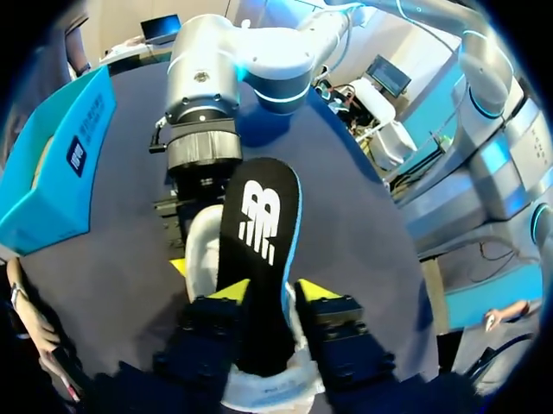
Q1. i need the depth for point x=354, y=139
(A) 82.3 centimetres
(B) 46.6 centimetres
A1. B

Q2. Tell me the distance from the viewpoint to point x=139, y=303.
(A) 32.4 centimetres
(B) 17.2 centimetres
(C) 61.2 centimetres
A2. B

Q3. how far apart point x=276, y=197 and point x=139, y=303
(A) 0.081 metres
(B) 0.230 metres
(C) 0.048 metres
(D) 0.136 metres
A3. B

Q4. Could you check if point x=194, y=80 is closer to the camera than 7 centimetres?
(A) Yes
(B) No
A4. B

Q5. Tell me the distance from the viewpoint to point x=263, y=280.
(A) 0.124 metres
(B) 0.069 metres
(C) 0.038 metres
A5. A

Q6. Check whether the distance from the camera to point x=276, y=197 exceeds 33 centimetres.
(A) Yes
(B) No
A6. B

